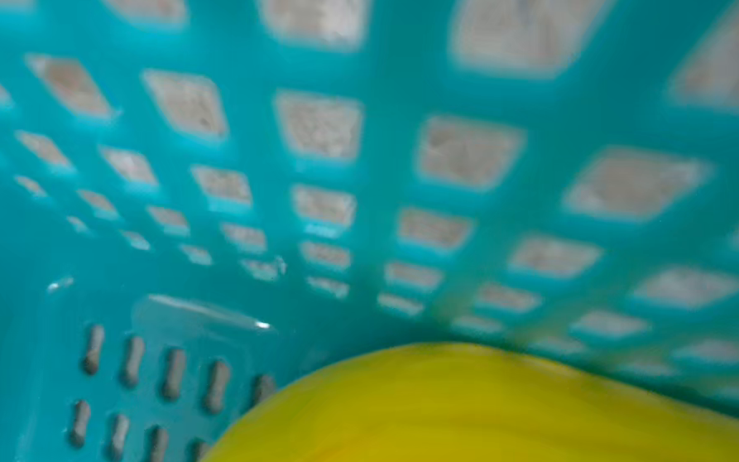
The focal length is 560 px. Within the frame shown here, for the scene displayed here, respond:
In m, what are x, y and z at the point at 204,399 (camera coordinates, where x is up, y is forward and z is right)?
(-0.030, 0.102, -0.032)

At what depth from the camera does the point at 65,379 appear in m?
0.102

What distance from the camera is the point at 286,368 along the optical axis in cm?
10.0

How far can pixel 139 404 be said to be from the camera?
0.100m

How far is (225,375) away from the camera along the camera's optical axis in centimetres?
10.2

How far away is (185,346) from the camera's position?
0.101 meters

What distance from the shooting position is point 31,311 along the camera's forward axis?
0.100 meters

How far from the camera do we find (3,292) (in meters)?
0.093

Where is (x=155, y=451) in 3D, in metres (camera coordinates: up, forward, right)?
(-0.041, 0.102, -0.043)

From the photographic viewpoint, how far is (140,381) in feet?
0.332

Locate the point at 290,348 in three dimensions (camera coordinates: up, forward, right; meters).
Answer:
(-0.020, 0.101, -0.014)

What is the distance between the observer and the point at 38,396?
10.2 centimetres
